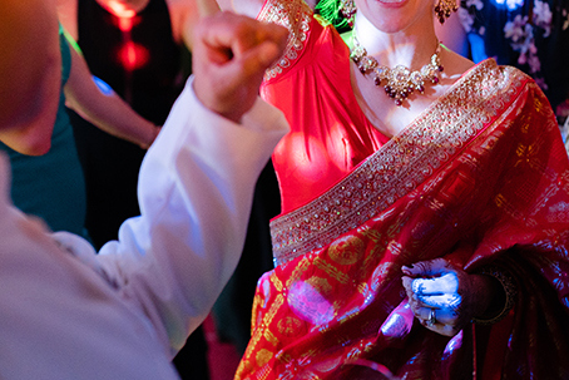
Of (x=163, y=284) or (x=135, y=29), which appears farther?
(x=135, y=29)

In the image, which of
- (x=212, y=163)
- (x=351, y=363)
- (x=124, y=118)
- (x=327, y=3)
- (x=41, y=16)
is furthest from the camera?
(x=124, y=118)

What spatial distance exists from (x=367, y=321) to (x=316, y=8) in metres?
0.69

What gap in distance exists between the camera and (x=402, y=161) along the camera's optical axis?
1255 millimetres

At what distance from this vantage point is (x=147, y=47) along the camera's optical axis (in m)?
2.50

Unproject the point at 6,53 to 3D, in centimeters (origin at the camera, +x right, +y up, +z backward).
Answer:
(-18, 9, -49)

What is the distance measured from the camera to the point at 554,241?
122 cm

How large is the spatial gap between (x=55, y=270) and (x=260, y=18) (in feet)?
2.69

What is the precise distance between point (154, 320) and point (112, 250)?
0.08 m

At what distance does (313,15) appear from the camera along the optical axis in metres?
1.35

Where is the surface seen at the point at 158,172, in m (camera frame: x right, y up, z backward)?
(-0.12, 0.02, -0.70)

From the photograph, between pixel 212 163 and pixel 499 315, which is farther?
pixel 499 315

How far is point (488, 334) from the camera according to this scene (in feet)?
4.29

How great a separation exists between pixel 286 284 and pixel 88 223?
1.30 meters

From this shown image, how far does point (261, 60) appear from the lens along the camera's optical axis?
631mm

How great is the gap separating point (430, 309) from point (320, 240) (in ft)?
0.73

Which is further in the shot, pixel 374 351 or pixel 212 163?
pixel 374 351

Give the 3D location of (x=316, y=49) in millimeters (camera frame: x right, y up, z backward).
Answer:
(58, 255, -1324)

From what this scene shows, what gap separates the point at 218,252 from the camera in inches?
28.0

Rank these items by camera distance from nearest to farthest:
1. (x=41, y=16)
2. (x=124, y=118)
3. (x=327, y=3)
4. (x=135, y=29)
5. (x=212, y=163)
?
(x=41, y=16) → (x=212, y=163) → (x=327, y=3) → (x=124, y=118) → (x=135, y=29)

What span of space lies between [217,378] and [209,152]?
7.22 feet

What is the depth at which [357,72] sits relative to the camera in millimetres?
1348

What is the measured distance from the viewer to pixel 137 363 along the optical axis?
0.55 meters
